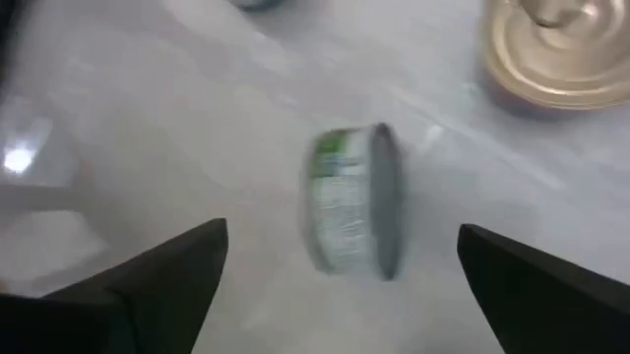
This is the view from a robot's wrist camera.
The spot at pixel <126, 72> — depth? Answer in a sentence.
The camera sees the spot at pixel <126, 72> at a depth of 31.7 centimetres.
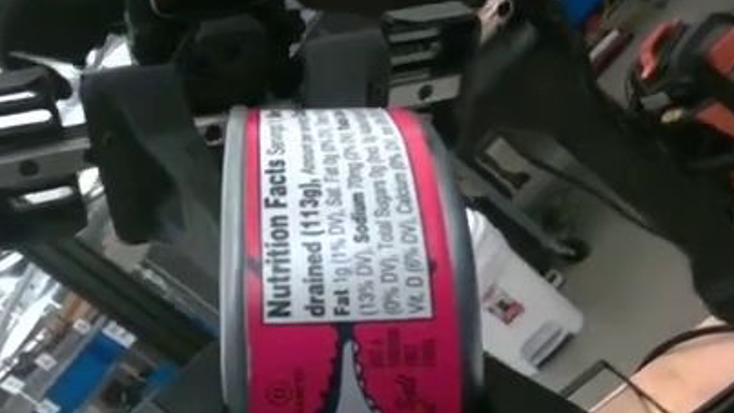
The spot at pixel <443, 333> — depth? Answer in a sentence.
The camera sees the spot at pixel <443, 333> at a depth of 8.0 centimetres.
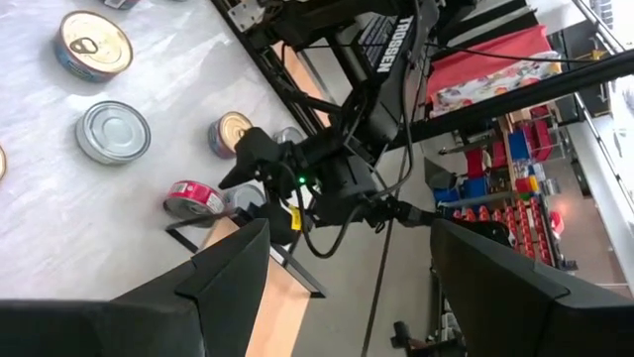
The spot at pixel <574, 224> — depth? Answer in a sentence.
The camera sees the spot at pixel <574, 224> at a depth of 380.0 centimetres.
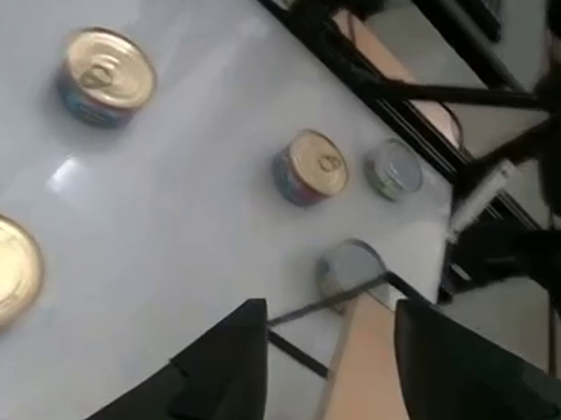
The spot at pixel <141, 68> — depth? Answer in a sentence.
The camera sees the spot at pixel <141, 68> at a depth of 48.9 centimetres.
